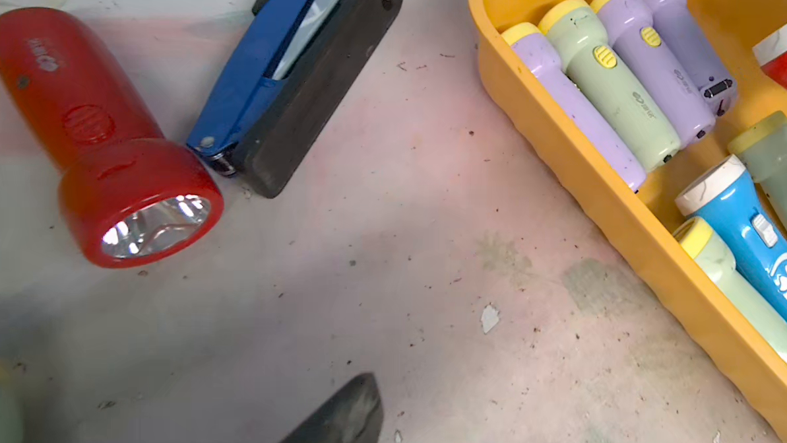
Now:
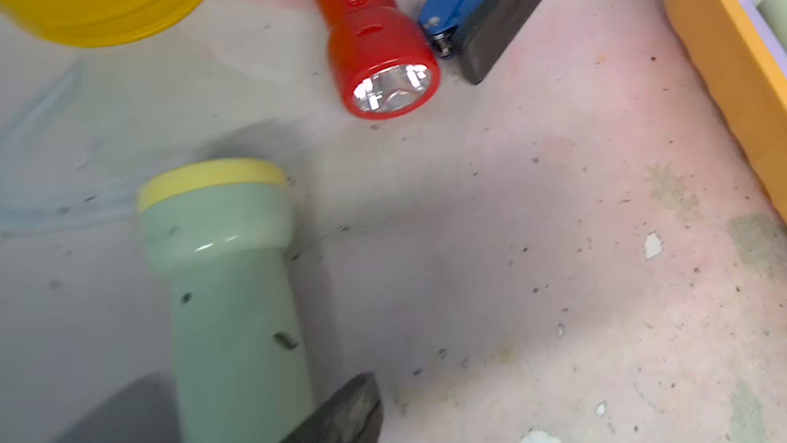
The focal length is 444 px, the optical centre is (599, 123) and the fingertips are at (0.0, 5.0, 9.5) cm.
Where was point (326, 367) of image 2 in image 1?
out of view
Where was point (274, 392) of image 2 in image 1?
out of view
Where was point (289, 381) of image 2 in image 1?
out of view
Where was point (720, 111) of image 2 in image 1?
[548, 168]
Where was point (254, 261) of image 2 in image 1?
out of view
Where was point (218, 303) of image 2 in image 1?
out of view
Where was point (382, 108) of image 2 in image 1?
[146, 251]
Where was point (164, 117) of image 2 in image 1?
out of view
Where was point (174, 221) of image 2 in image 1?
out of view
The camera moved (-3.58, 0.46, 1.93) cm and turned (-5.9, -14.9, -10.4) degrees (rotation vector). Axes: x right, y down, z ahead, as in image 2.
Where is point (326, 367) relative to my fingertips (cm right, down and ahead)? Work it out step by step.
Match in image 1: out of view, so can't triangulate
Depth ≈ 18.3 cm
Right of the camera ≈ -11.2 cm
Down from the camera ≈ 9.4 cm
Offset = (right, down, depth) - fingertips = (-11.2, 9.4, 18.3) - (0.0, 5.0, 9.5) = (-11.2, 4.4, 8.8) cm
If I closed now, would that point be between the fingertips? no
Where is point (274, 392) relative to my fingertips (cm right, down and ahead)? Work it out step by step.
Match in image 1: out of view, so can't triangulate
Depth ≈ 15.3 cm
Right of the camera ≈ -11.2 cm
Down from the camera ≈ 8.6 cm
Offset = (right, down, depth) - fingertips = (-11.2, 8.6, 15.3) - (0.0, 5.0, 9.5) = (-11.2, 3.6, 5.8) cm
If I closed now, would that point be between the fingertips? no
